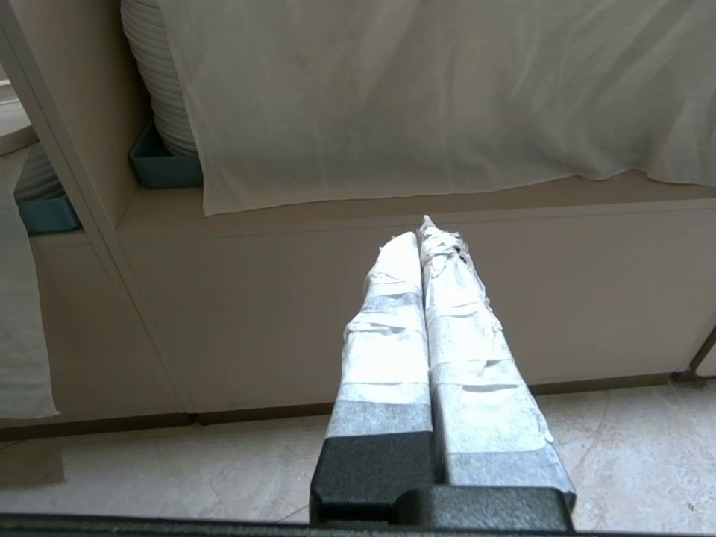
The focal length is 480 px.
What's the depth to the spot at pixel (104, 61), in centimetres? Close to 54.0 cm.
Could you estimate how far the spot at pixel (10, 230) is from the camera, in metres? It's roughly 0.530 m from the lens.
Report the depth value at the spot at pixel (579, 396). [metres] Roughly 0.808 m from the viewpoint.
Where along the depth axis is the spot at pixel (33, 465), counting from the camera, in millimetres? 782 mm, roughly.
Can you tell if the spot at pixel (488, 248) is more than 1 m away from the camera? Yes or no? No
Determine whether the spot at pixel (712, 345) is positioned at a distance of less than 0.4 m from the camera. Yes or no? No
